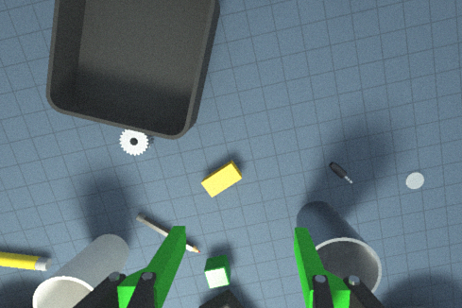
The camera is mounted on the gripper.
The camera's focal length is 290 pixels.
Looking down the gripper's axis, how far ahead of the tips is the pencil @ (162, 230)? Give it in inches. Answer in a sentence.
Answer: Along the tool axis, the pencil @ (162, 230) sits beyond the tool tip by 6.2 in.
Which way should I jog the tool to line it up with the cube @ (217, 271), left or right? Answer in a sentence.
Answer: The cube @ (217, 271) is positioned to the gripper's left.
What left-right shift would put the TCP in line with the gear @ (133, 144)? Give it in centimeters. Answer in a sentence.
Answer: Lining my fingers up with the gear @ (133, 144) takes a sideways move of 12.7 cm to the left.
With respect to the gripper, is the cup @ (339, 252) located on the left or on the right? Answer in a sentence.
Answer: The cup @ (339, 252) lies to the gripper's right.
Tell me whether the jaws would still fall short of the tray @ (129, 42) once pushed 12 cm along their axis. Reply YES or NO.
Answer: YES
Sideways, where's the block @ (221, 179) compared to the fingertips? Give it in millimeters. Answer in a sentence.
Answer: Taken left-right from the claw, the block @ (221, 179) is located 30 mm to the left.
